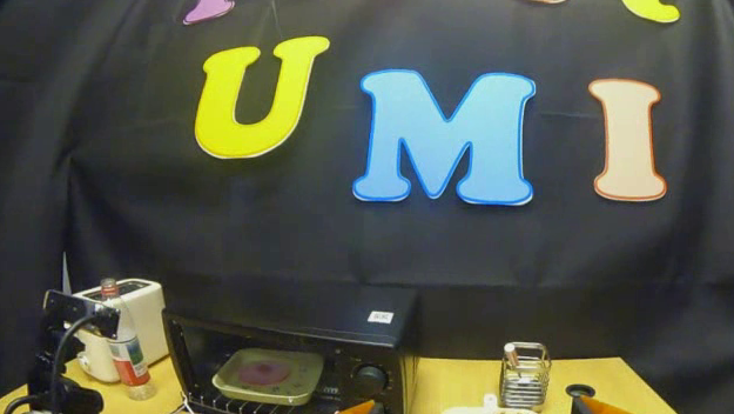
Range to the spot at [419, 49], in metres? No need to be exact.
I'd say 0.70 m.
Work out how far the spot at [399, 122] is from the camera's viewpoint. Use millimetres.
Its depth is about 699 mm.
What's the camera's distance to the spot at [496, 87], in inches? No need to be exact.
That's 26 in.
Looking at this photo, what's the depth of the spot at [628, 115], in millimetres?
597 mm, roughly.
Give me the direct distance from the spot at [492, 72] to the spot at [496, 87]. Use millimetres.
Roughly 40 mm.
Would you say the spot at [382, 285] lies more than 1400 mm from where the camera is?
no
